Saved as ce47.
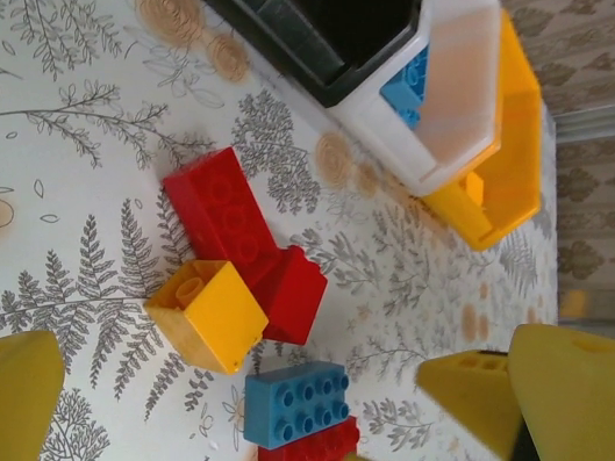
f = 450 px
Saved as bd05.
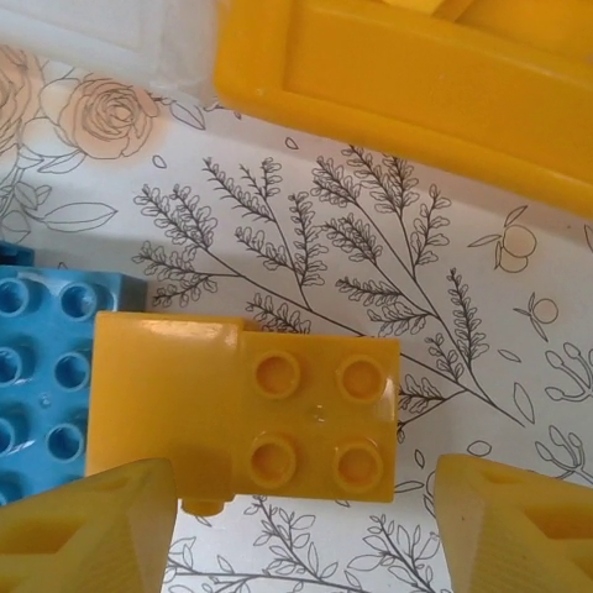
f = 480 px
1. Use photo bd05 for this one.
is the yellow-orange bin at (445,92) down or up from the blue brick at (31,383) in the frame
up
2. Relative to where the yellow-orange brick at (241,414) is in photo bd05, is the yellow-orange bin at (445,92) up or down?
up
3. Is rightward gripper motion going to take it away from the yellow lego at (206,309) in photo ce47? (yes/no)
Yes
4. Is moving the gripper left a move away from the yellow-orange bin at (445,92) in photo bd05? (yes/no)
Yes
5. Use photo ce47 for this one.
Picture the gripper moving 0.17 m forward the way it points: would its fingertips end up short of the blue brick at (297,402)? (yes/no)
No
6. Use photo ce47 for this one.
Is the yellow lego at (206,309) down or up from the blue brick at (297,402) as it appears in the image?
up
